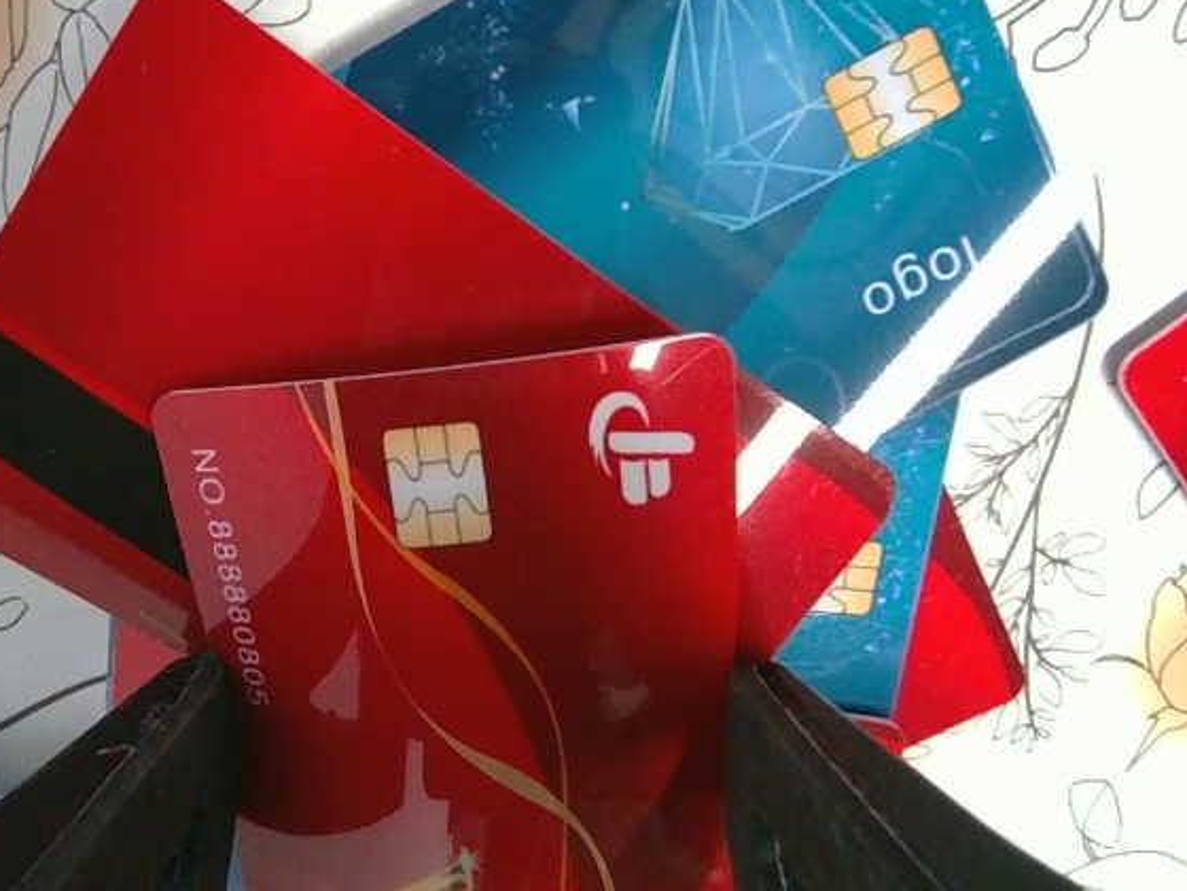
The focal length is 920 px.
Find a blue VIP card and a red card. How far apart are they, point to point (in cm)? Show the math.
Blue VIP card: at (721, 90), depth ≈ 8.5 cm
Red card: at (458, 525), depth ≈ 8.1 cm
Offset across the image ≈ 4.6 cm
Depth offset = 8.5 - 8.1 = 0.4 cm
Straight-line distance = √(offset across the image² + depth offset²) = √(4.6² + 0.4²) = 4.6 cm
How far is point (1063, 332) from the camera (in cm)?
9.0
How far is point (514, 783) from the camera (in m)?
0.087
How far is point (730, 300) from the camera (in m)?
0.088
